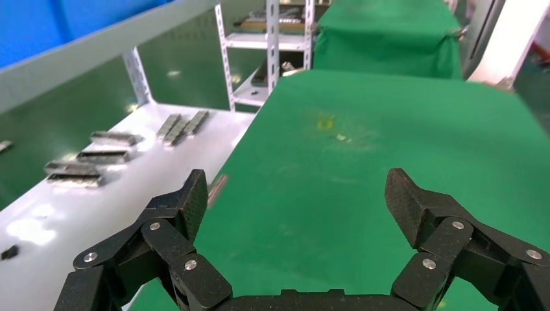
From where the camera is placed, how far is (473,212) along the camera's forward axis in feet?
1.369

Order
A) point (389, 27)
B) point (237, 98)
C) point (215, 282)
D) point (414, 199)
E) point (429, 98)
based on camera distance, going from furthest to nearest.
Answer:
1. point (237, 98)
2. point (389, 27)
3. point (429, 98)
4. point (414, 199)
5. point (215, 282)

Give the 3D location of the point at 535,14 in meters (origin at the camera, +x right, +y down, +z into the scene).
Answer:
(1.289, -0.718, 1.396)

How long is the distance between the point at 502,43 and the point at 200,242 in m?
1.872

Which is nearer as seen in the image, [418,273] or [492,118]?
[418,273]

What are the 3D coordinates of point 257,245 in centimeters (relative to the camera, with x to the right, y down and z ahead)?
(-2.5, 11.9, 38.8)

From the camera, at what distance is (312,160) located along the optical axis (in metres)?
0.517

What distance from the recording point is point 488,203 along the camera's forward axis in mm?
429

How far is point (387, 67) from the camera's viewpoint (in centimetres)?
123.8

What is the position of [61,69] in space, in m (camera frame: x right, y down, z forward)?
(-0.169, -0.071, 0.221)

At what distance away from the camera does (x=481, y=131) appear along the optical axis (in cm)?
56.7

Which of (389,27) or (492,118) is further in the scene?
(389,27)

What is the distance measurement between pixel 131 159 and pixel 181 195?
63.6 centimetres

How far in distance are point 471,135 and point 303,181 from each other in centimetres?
36.3

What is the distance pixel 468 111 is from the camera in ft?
2.058

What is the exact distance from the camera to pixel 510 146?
53.1cm

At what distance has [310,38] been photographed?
1264mm

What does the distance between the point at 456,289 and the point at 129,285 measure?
371 millimetres

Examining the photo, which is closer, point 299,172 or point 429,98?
point 299,172

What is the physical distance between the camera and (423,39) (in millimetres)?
1139

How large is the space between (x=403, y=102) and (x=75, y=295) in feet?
2.329

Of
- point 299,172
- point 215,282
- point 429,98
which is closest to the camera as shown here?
point 215,282

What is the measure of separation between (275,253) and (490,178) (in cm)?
38.4
